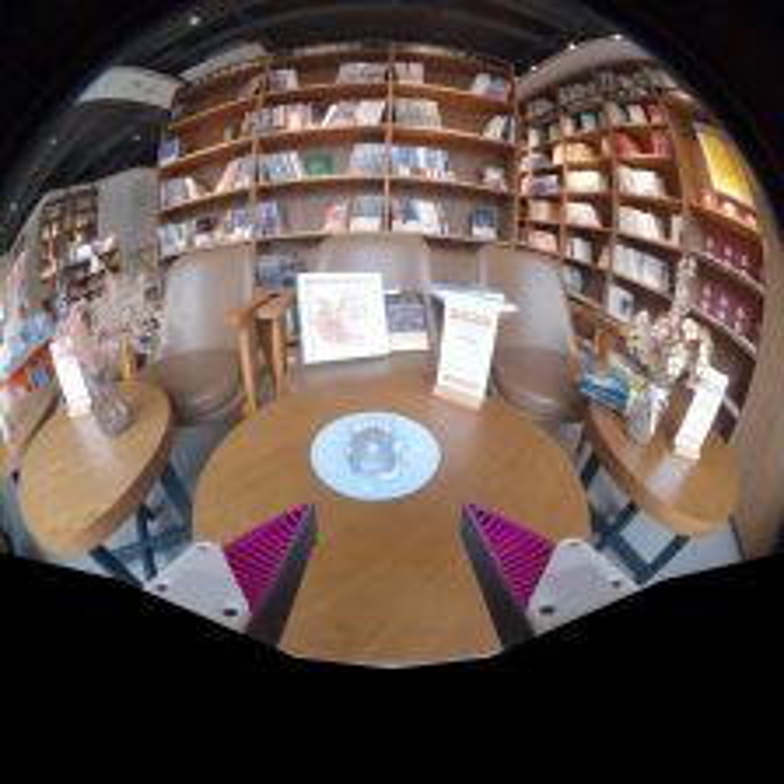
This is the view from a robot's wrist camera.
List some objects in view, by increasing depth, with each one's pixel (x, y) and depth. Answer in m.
glass vase: [649, 404], 0.452 m
light blue round mat: [418, 449], 0.479 m
white table sign: [467, 337], 0.554 m
brown leather chair: [208, 365], 0.920 m
white picture frame: [341, 316], 0.960 m
book: [404, 313], 1.061 m
brown leather chair: [537, 358], 1.080 m
brown leather chair: [400, 260], 1.086 m
book: [320, 162], 1.594 m
book: [484, 218], 1.812 m
book: [334, 218], 1.849 m
book: [621, 302], 1.905 m

